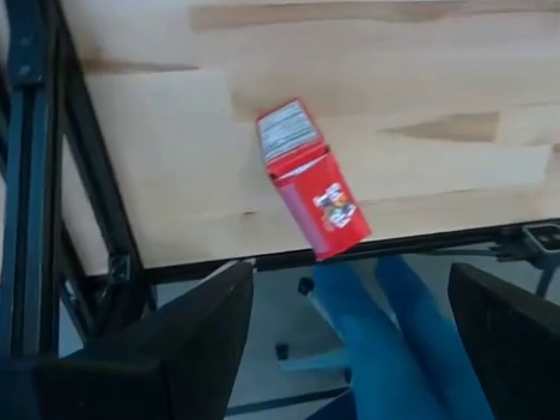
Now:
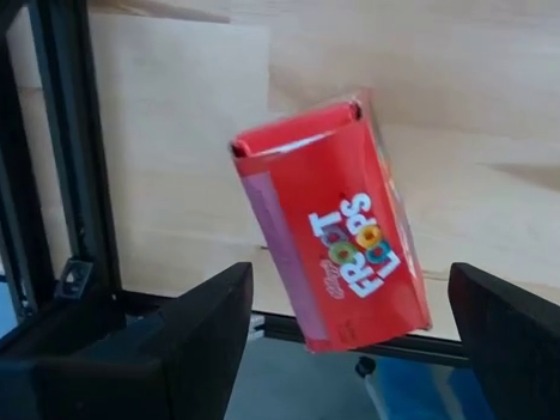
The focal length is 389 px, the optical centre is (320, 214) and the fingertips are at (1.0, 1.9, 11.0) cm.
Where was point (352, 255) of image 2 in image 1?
[335, 210]
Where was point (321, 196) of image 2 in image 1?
[317, 188]
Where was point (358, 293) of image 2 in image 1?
[340, 226]
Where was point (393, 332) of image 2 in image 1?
[356, 240]
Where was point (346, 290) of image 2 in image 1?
[334, 226]
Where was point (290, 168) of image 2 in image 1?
[302, 180]
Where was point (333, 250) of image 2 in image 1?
[326, 210]
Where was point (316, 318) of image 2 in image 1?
[322, 242]
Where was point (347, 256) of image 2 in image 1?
[333, 211]
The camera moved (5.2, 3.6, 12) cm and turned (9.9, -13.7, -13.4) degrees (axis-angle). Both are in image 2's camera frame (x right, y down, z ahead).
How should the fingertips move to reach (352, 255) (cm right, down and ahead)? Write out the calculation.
Match in image 1: (335, 210)
Lens distortion: small
Without the rotation = (335, 210) rotated by (-9.9, 13.7, 13.4) degrees = (424, 294)
Shift in x = 424 - 352 = 72 px
Pixels from centre = 424 - 320 = 104 px
Depth = (focal length · move right - pixels from centre · move ahead) / shift = (389 · 5.2 - 104 · 12) / 72 = (2022.8 - 1248) / 72 = 774.8 / 72 = 10.8 cm
Right of the camera = (x - centre x) · depth / focal length = (352 - 320) · 10.8 / 389 = 0.9 cm
Down from the camera = (y - centre y) · depth / focal length = (255 - 214) · 10.8 / 389 = 1.1 cm
From the fingertips = (right, down, depth) - fingertips = (0.9, 1.1, 10.8) - (1.0, 1.9, 11.0) = (-0.1, -0.8, -0.2) cm
Would the fingertips close on that exact spot? yes
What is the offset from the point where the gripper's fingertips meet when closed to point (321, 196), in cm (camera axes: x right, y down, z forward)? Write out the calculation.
Match in image 1: (317, 188)
Lens distortion: small
Without the rotation = (317, 188) rotated by (-9.9, 13.7, 13.4) degrees = (410, 267)
Shift in x = 410 - 321 = 89 px
Pixels from centre = 410 - 320 = 90 px
Depth = (focal length · move right - pixels from centre · move ahead) / shift = (389 · 5.2 - 90 · 12) / 89 = (2022.8 - 1080) / 89 = 942.8 / 89 = 10.6 cm
Right of the camera = (x - centre x) · depth / focal length = (321 - 320) · 10.6 / 389 = 0.0 cm
Down from the camera = (y - centre y) · depth / focal length = (196 - 214) · 10.6 / 389 = -0.5 cm
From the fingertips = (right, down, depth) - fingertips = (0.0, -0.5, 10.6) - (1.0, 1.9, 11.0) = (-1.0, -2.4, -0.4) cm
Would the fingertips close on that exact spot? no
